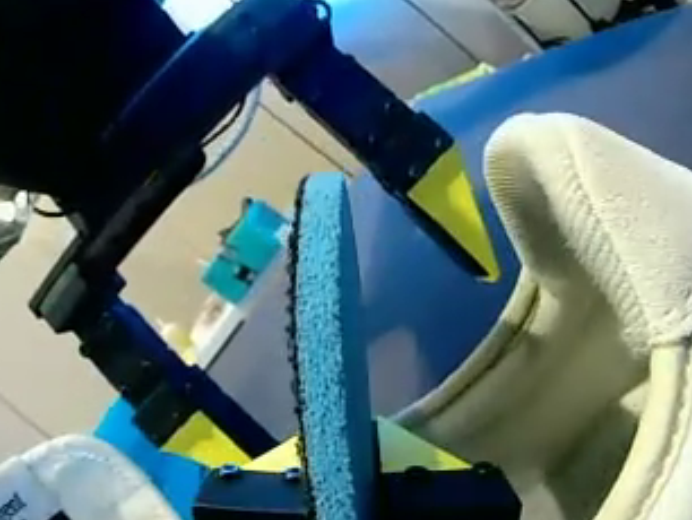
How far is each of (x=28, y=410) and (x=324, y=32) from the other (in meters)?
2.61

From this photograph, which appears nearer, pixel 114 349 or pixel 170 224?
pixel 114 349

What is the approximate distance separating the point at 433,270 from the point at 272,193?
6.440 feet

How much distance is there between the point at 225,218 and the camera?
7.565 ft

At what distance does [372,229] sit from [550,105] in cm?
29.9

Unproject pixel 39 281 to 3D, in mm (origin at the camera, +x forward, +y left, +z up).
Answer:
(2299, 1726, -140)

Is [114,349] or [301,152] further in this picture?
[301,152]

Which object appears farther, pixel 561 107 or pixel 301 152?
pixel 301 152

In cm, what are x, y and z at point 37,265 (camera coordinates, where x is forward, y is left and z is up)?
(233.0, 176.6, -5.2)

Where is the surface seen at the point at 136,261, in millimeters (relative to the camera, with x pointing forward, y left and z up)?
(2370, 1109, -15)

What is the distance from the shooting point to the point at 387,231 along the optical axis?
0.55m

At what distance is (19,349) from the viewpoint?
208.6cm

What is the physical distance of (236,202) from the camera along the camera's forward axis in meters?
2.28

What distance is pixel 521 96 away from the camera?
0.45 meters

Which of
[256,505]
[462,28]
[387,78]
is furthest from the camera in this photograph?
[387,78]

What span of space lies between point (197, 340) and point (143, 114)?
1.85 m

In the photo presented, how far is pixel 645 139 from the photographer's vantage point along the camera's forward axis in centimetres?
23.2

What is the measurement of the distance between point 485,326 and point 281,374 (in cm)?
32.5

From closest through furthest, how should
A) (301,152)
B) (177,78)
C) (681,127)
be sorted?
(177,78), (681,127), (301,152)

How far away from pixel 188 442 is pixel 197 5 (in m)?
2.03

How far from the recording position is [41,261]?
7.743ft

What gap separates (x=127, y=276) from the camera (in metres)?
2.39

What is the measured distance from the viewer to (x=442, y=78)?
1.98 m
